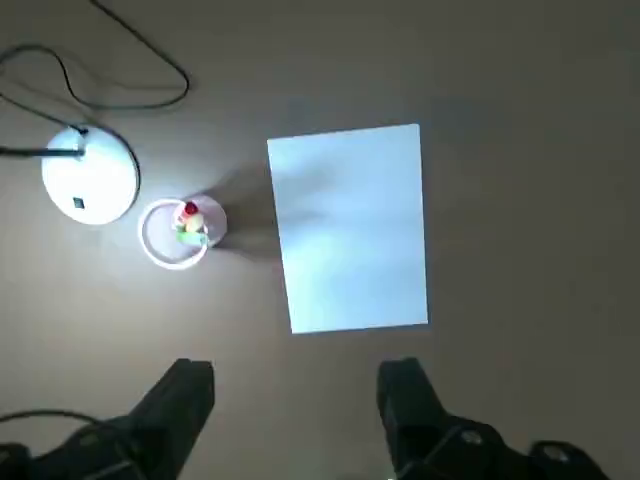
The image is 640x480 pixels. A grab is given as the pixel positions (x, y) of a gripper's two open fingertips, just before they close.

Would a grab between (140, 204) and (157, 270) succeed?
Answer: No

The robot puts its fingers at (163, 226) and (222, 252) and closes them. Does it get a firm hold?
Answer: Yes

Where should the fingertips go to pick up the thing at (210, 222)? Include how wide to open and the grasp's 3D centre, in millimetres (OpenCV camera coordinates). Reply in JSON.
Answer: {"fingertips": [[180, 197], [199, 266]], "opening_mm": 90, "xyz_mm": [-168, -15, 488]}

